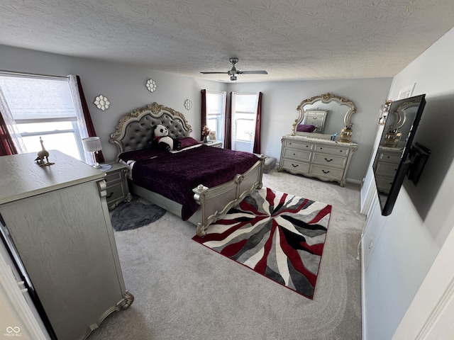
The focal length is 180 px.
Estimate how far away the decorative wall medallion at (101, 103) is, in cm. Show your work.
Edge pixels: (97, 95), (106, 109)
Actual span ~ 28.8 cm
Span in pixels = sqrt((106 - 97)**2 + (109 - 95)**2) = 17 px
Distance = focal length * actual span / span in pixels = 180 * 28.8 / 17 = 304.9 cm
